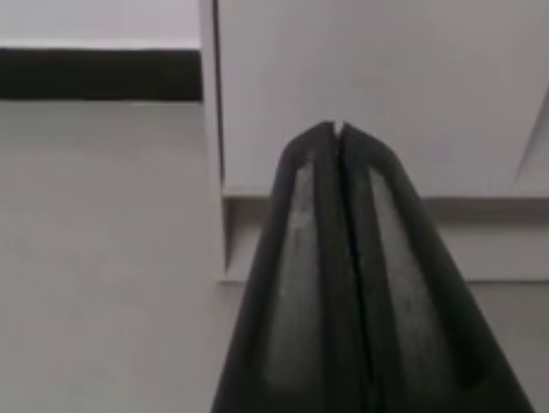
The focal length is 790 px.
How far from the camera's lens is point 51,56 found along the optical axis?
81.0 centimetres

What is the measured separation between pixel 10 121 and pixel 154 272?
0.826 ft

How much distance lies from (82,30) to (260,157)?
1.045 ft

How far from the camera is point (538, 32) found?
1.667ft

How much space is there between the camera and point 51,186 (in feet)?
2.594

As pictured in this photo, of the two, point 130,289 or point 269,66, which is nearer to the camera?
point 269,66

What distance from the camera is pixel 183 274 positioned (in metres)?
0.738

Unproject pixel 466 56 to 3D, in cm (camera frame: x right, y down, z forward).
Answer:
(12.8, -10.1, 52.1)

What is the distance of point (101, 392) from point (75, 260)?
0.454 feet

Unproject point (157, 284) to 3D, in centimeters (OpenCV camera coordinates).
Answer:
(-11.1, 7.2, 73.0)

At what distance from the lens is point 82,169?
80.4 centimetres

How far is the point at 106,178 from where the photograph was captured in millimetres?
797

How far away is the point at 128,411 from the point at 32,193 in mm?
256

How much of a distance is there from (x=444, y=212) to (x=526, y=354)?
152 mm

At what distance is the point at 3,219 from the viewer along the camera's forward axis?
30.08 inches

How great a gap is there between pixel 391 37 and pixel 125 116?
41.6 centimetres

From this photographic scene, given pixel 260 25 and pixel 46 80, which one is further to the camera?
pixel 46 80

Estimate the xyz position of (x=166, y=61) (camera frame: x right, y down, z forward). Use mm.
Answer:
(-116, -154, 821)

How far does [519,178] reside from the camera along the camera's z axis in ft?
2.085

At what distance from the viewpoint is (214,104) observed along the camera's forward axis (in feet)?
1.783

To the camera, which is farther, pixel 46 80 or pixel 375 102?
pixel 46 80
